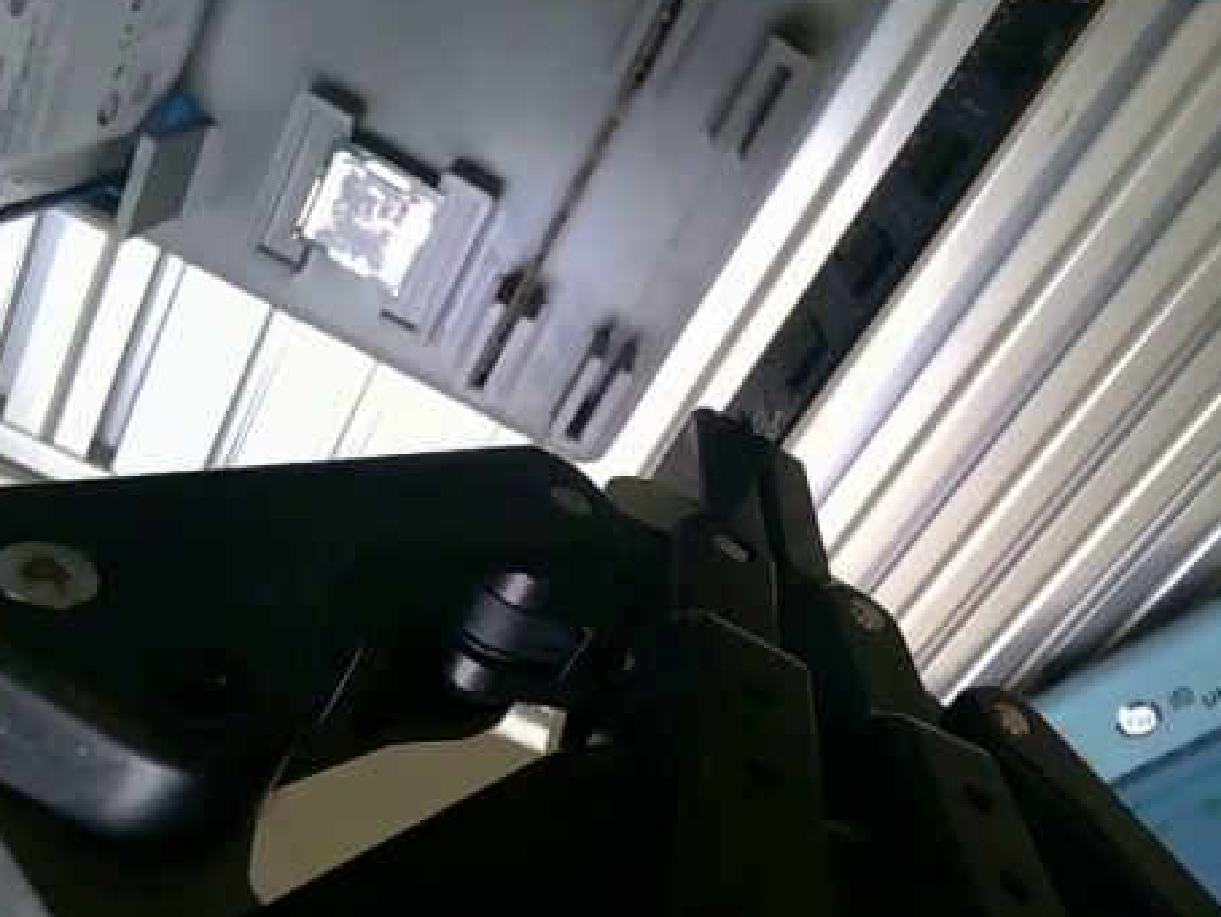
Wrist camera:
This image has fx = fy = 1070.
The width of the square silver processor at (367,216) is 3.6 cm.
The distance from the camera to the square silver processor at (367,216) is 33.1 cm.
